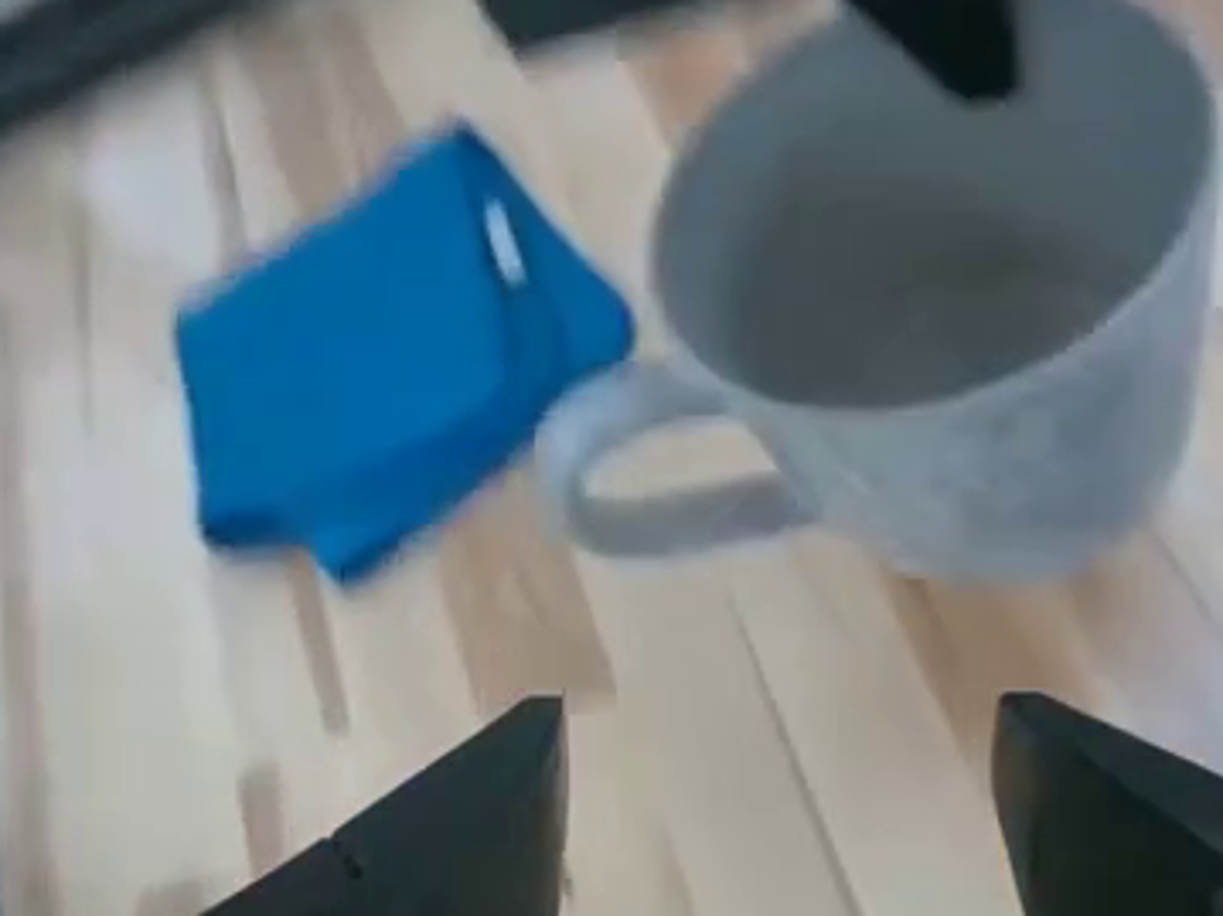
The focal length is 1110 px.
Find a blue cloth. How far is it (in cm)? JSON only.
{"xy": [379, 366], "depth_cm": 41.0}
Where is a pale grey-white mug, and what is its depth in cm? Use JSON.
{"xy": [931, 253], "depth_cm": 25.6}
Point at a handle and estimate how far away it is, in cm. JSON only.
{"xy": [638, 400], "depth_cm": 20.7}
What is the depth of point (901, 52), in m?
0.22
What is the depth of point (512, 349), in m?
0.40
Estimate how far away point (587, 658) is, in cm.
35.5
